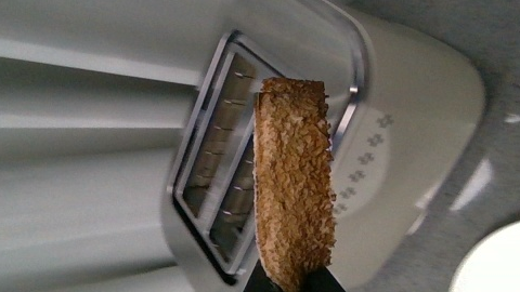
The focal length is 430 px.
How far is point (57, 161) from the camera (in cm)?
40.8
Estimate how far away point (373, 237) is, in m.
0.349
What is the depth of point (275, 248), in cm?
8.6
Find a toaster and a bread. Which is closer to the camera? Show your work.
Toaster: pixel (405, 96), depth: about 25.9 cm
Bread: pixel (295, 223), depth: about 8.7 cm
Compare the depths: 8.7 < 25.9
Answer: bread
